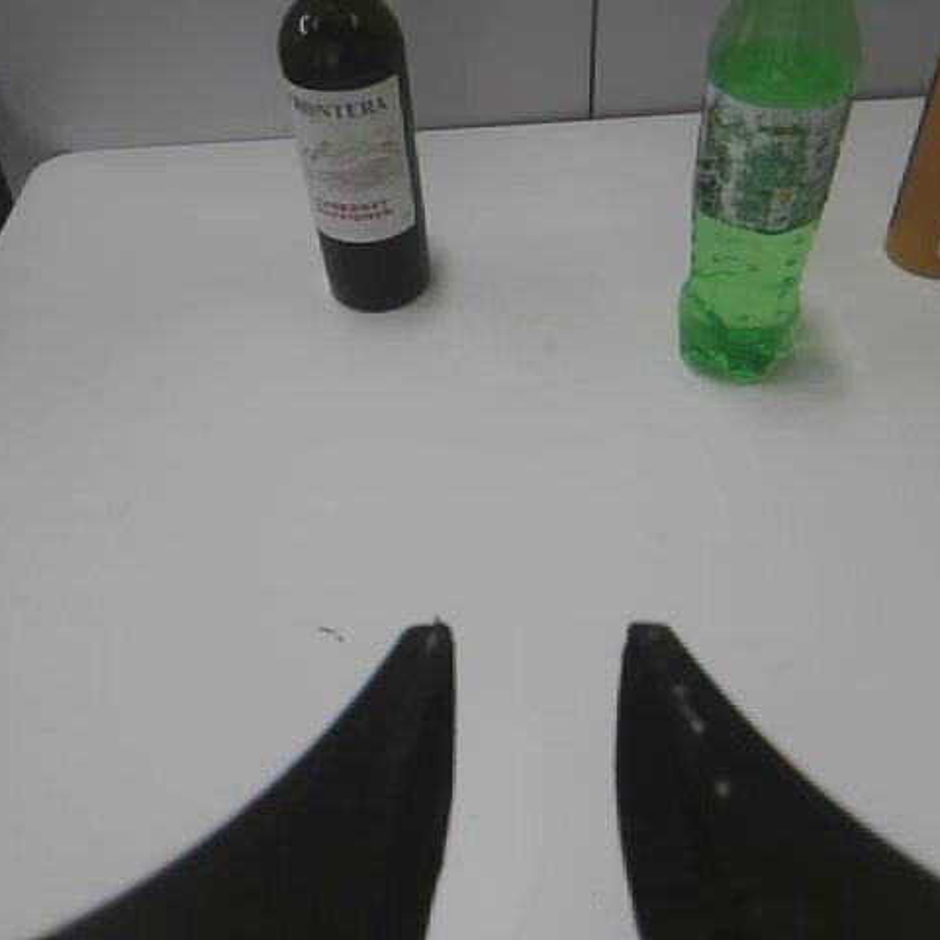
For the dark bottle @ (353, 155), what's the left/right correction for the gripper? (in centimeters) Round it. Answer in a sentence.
It comes to 9 centimeters left.

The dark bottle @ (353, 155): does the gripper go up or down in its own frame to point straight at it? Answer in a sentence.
Move up.

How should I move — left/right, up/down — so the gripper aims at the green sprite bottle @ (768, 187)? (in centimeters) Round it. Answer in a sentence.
Translate 10 centimeters right and 3 centimeters up.

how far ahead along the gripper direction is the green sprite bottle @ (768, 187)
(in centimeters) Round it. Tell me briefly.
About 33 centimeters.

